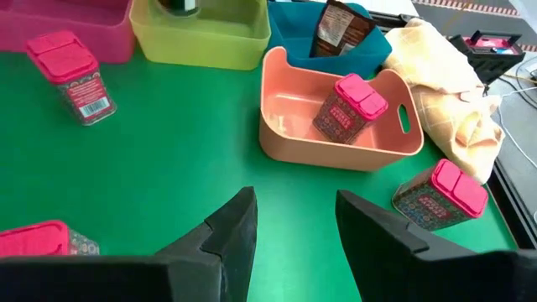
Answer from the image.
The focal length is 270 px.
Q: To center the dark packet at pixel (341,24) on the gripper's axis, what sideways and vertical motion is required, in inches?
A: Right 3.7 inches, then up 3.7 inches
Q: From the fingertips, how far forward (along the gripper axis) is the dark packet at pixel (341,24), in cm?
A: 35.9 centimeters
